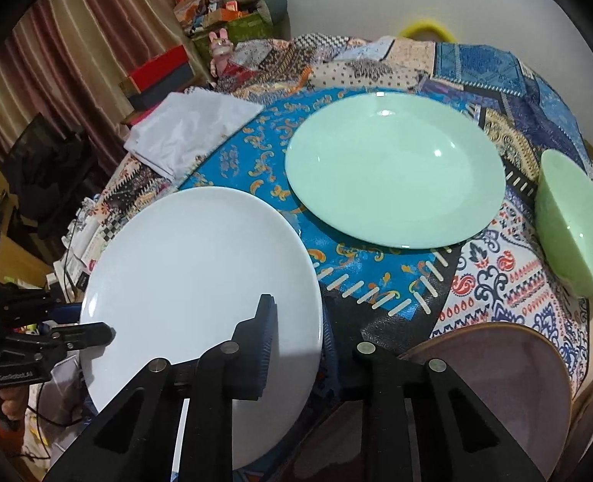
depth of the spot at pixel (x=317, y=156)
(in m) A rough figure will do. Leave out the unit.
=> 0.19
depth of the spot at pixel (x=306, y=241)
(in m) A rough figure will do. Leave out the unit.
=> 0.16
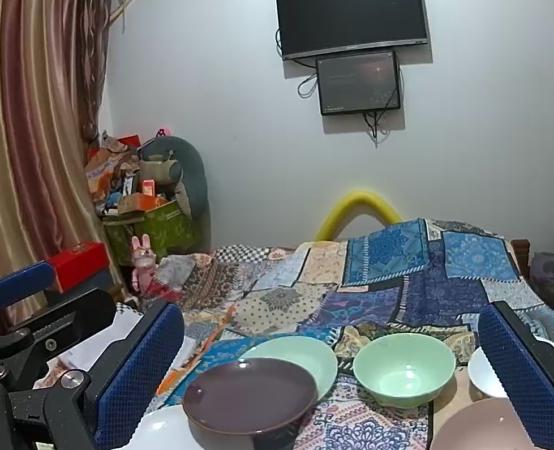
depth of the spot at pixel (x=450, y=368)
(in m) A rough figure will do. Leave out the unit.
=> 0.41
depth of the spot at pixel (x=403, y=108)
(in m) A rough figure will do. Leave out the unit.
=> 1.57
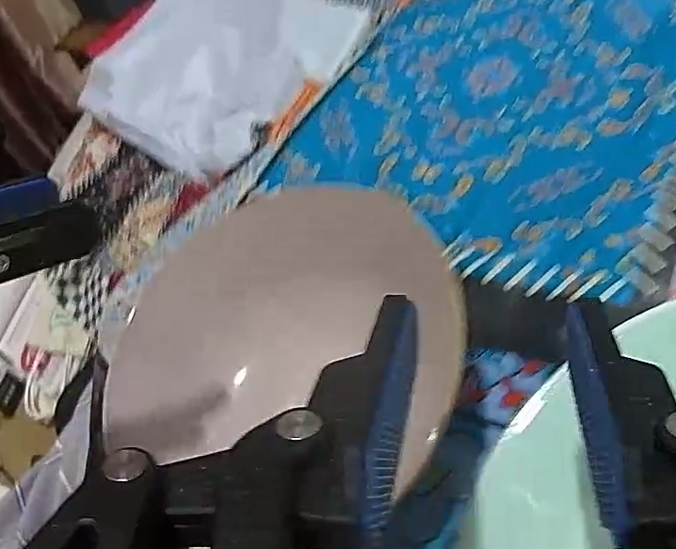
depth of the spot at pixel (x=36, y=239)
(in m) A rough figure will do. Leave out the unit.
=> 0.17
depth of the spot at pixel (x=267, y=115)
(in m) A rough figure will do. Leave out the unit.
=> 0.66
